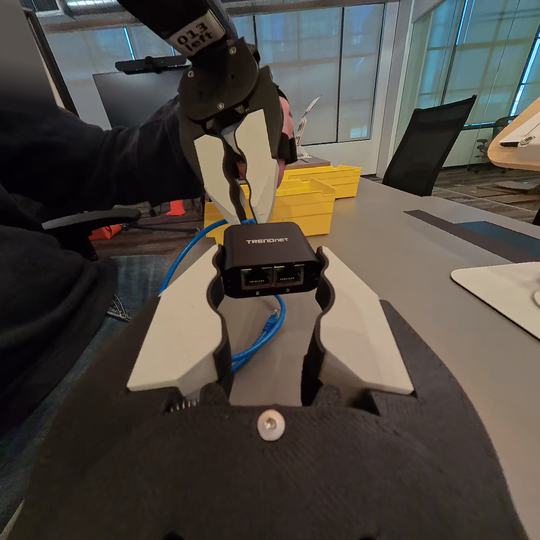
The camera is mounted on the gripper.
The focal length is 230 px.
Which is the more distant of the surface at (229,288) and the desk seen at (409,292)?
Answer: desk seen at (409,292)
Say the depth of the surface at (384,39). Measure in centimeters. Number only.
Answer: 397.0
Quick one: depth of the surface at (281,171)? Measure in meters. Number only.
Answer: 0.218
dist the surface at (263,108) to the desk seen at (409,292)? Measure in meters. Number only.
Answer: 0.293
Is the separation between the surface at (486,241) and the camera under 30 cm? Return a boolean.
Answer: False
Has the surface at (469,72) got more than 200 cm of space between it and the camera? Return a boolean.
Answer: True
